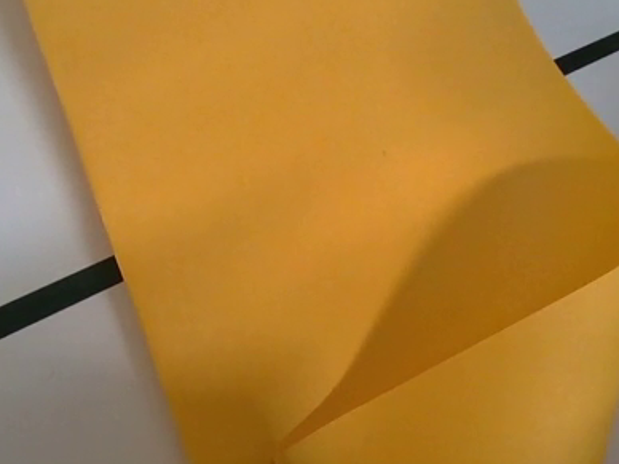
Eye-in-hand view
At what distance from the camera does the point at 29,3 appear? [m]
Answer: 0.090 m
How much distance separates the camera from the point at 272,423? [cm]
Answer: 9.3 cm
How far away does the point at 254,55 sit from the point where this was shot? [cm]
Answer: 10.2 cm
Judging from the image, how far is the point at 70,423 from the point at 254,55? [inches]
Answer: 2.5 in
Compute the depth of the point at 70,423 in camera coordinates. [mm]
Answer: 83 mm
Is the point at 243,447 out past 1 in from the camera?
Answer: yep
